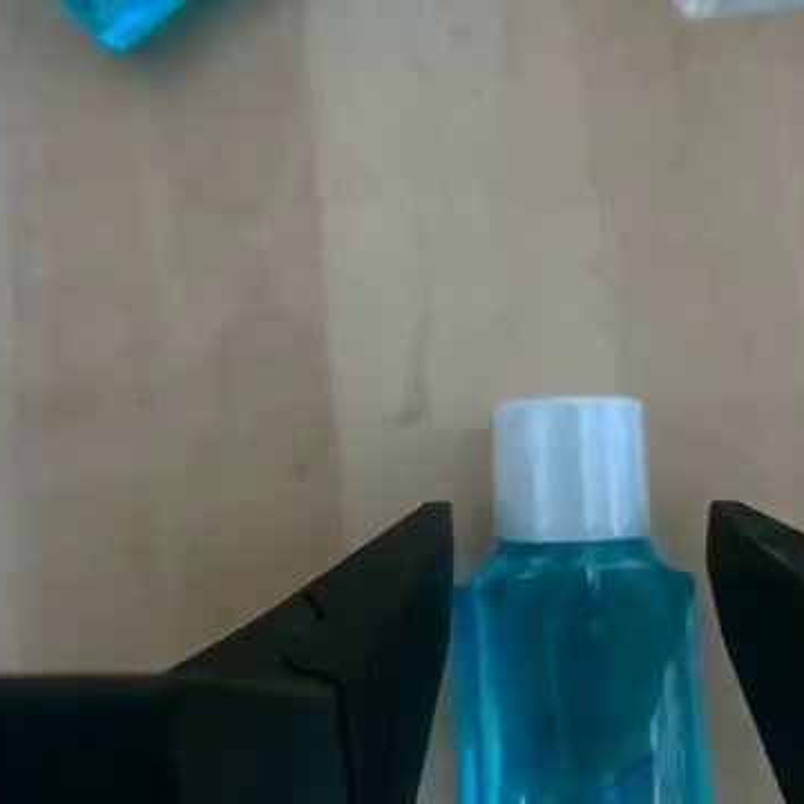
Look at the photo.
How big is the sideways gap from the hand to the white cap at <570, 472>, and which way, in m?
0.003 metres left
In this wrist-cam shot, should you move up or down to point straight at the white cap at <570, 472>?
up
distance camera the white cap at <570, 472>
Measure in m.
around 0.095 metres
